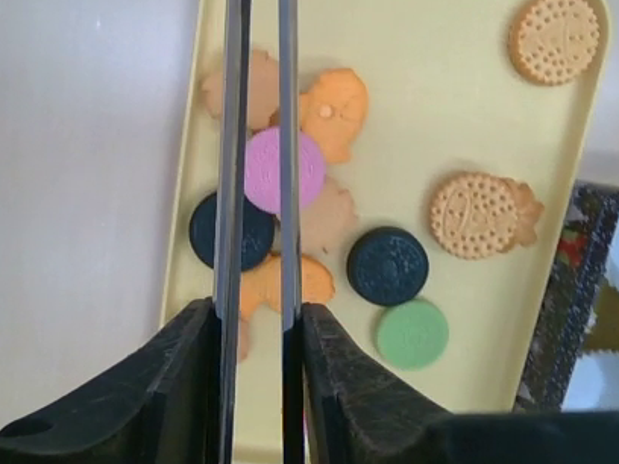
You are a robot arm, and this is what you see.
Q: If this shot were displayed mirrored, like a selfie preview, is the pink cookie @ (263, 169) on the right or left of the black cookie @ (387, 267)?
A: right
Q: Is the tray @ (410, 11) less or more of a hazard to an arm working on the right side of the view than to one on the left?
A: more
Q: Explaining to a person looking back at the camera: is the pink cookie @ (263, 169) on their right or left relative to the black cookie @ (387, 267)?
A: right
Q: If you covered the right half of this photo with your hand, would most of the tray @ (410, 11) still be visible?
A: no
